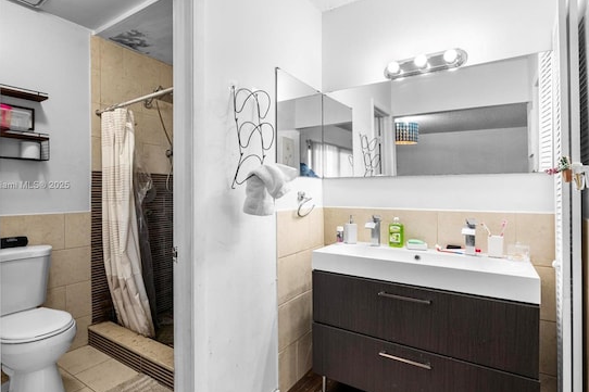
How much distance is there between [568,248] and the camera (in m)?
1.27

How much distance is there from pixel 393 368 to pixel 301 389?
24.7 inches

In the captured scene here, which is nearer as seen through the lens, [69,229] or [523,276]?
[523,276]

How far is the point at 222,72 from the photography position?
1498 millimetres

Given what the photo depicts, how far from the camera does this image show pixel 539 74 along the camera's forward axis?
5.71 feet

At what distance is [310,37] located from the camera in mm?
2245

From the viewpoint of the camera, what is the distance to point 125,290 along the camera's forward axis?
2.45 metres

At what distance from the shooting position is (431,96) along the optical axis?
2028mm

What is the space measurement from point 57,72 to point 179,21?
1.52 m

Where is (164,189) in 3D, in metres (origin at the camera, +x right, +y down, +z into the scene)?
(-1.08, -0.06, 2.73)

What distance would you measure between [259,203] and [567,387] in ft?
4.34

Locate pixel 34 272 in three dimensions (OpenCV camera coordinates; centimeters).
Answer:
(-162, 47, 202)

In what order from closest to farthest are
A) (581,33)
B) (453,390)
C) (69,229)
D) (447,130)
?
1. (581,33)
2. (453,390)
3. (447,130)
4. (69,229)

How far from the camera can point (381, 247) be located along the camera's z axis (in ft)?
6.90

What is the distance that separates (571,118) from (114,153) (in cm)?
262

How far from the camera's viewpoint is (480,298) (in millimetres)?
1504

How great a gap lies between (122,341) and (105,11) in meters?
2.27

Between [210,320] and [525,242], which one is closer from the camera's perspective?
[210,320]

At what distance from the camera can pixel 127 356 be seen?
88.5 inches

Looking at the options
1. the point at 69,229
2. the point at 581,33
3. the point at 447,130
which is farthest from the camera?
the point at 69,229

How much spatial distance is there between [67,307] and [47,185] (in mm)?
881

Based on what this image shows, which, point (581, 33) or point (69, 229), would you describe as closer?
point (581, 33)

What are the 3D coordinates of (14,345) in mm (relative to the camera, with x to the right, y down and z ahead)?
(-1383, 739, 1617)
